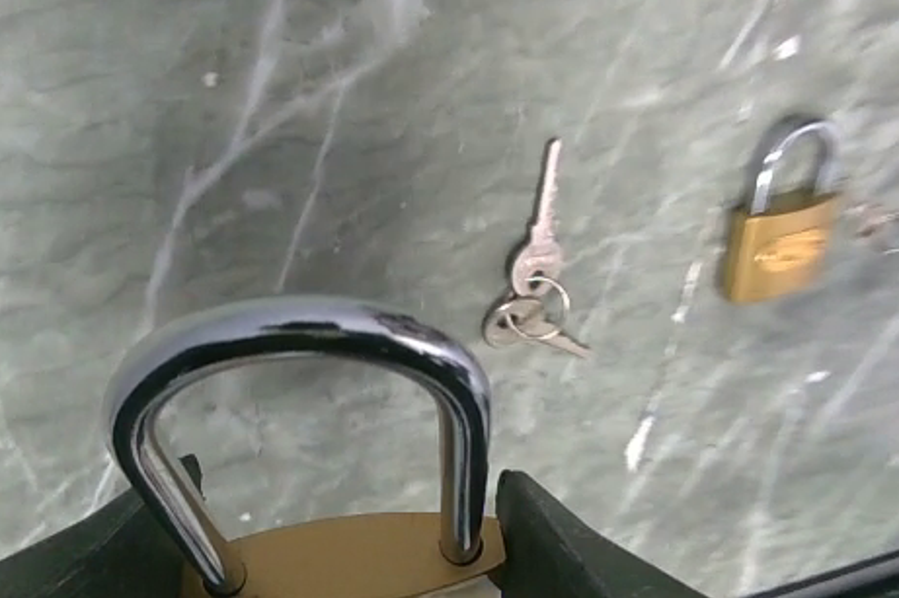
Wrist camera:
wondering how long the brass padlock at x=781, y=230 is
Report lengths in cm. Roughly is fine.
~6 cm

ok so the shackle at x=195, y=347 and the brass padlock at x=781, y=230, which one is further away from the camera in this shot
The brass padlock

